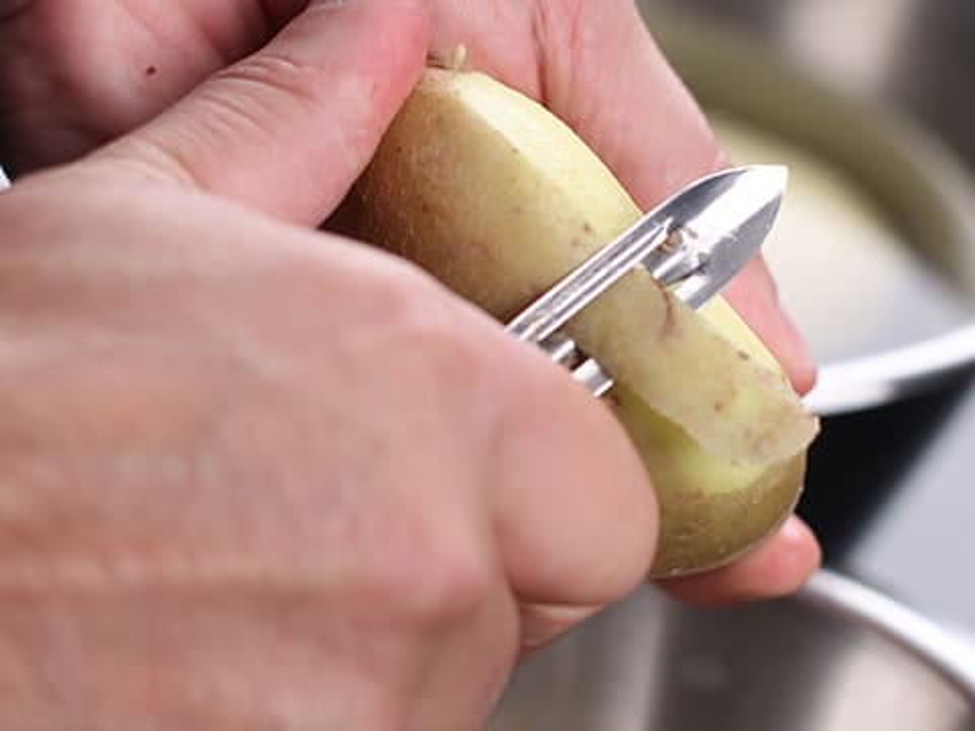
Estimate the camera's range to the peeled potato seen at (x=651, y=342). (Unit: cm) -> 46 cm.
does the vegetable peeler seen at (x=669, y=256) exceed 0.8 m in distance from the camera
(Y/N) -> N.
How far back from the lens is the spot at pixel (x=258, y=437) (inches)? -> 15 in.
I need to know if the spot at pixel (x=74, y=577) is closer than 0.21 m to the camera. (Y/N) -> N.
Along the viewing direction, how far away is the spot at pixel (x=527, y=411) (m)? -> 0.41 m.
